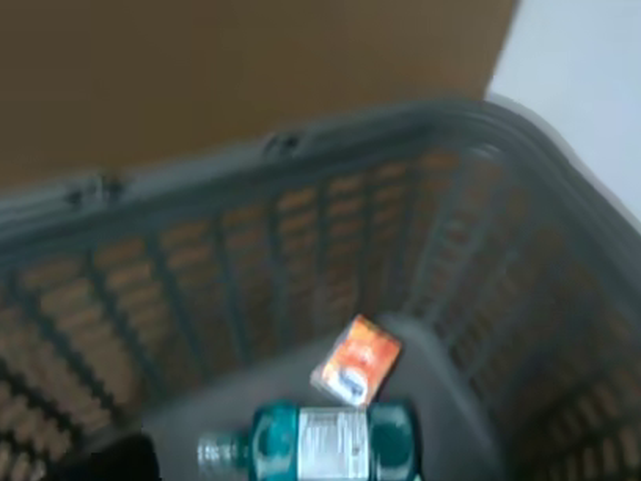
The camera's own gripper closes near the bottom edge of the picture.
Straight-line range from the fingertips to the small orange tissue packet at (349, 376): 36.9 cm.
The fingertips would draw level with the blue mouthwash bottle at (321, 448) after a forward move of 24.2 cm.
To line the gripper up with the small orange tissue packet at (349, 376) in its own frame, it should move 4.2 cm left and 20.5 cm down.
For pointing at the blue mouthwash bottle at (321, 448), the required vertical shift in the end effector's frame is down.
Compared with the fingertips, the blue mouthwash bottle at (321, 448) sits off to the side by 6.1 cm left.
